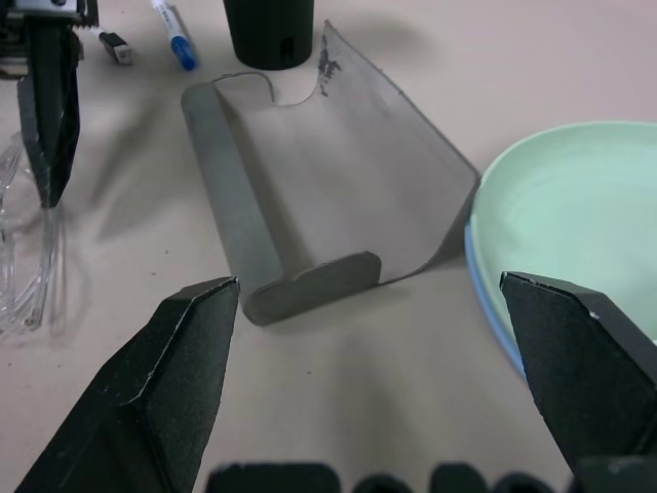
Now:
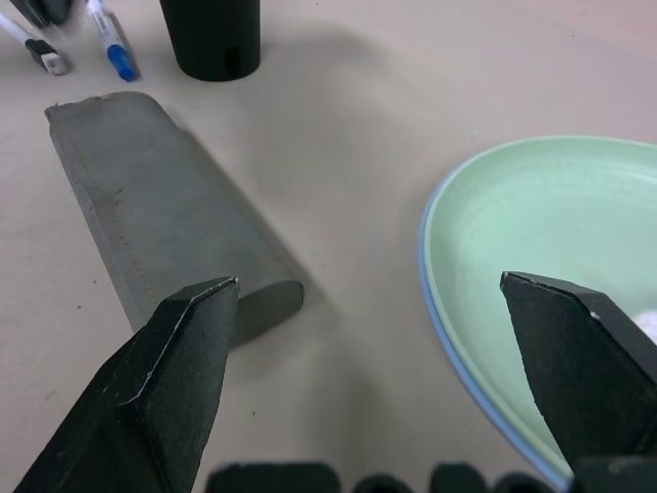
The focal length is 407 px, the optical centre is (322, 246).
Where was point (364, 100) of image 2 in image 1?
[413, 86]
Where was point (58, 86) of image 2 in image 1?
[128, 75]
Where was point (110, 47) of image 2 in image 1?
[173, 39]
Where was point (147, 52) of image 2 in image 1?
[207, 43]
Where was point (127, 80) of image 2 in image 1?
[188, 69]
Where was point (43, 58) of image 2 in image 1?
[115, 49]
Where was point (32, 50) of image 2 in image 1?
[105, 43]
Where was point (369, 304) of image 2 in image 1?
[413, 278]
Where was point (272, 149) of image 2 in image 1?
[323, 133]
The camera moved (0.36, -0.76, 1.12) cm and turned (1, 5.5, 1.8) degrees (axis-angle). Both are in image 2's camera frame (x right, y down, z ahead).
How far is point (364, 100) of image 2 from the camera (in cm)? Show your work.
Match in image 1: (413, 86)
Lens distortion: small
Without the rotation = (413, 86) rotated by (-1, -5.5, -1.8) degrees = (367, 95)
Shift in y = 95 − 100 = -5 px, too small to triangulate
Depth ≈ 26.6 cm
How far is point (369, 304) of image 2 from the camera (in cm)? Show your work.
Match in image 1: (413, 278)
Lens distortion: small
Without the rotation = (413, 278) rotated by (-1, -5.5, -1.8) degrees = (374, 282)
Shift in y = 282 − 304 = -22 px
Pixels from centre = 282 − 246 = 36 px
Depth = (focal length × move down − pixels from centre × move ahead) / shift = (407 × (-0.76) − 36 × 1.12) / (-22) = (-309.32 − 40.32) / (-22) = -349.64 / (-22) = 15.9 cm
